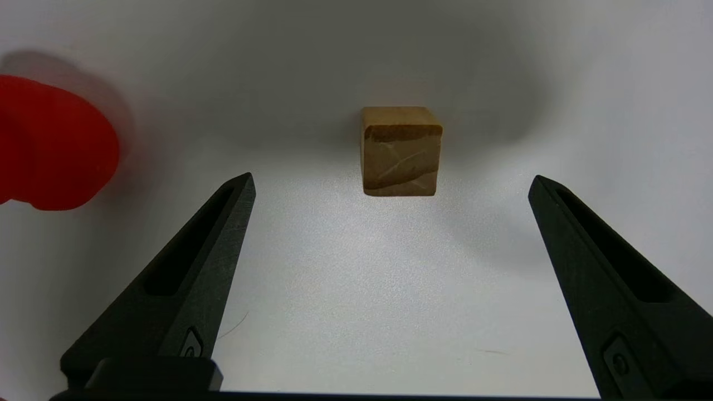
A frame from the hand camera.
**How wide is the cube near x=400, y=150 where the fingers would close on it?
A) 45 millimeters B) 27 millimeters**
B

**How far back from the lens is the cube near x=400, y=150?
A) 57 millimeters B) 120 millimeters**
B

